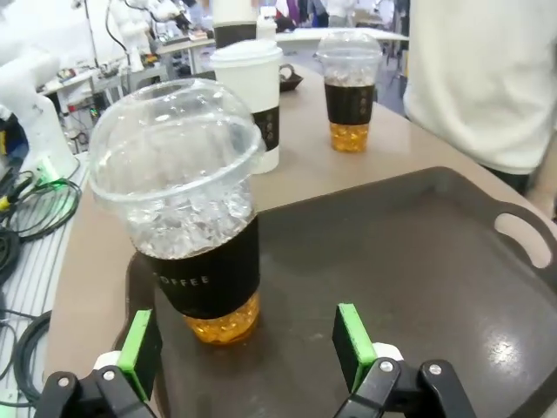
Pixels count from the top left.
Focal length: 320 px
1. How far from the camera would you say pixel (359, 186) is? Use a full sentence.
From the lens, pixel (359, 186) is about 332 mm away.
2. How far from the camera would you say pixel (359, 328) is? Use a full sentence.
From the lens, pixel (359, 328) is about 107 mm away.
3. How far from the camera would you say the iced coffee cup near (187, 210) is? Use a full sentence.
From the lens, the iced coffee cup near (187, 210) is about 135 mm away.
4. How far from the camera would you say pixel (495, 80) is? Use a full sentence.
From the lens, pixel (495, 80) is about 413 mm away.
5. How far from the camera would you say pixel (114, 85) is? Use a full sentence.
From the lens, pixel (114, 85) is about 2031 mm away.
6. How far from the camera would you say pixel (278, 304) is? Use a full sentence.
From the lens, pixel (278, 304) is about 256 mm away.
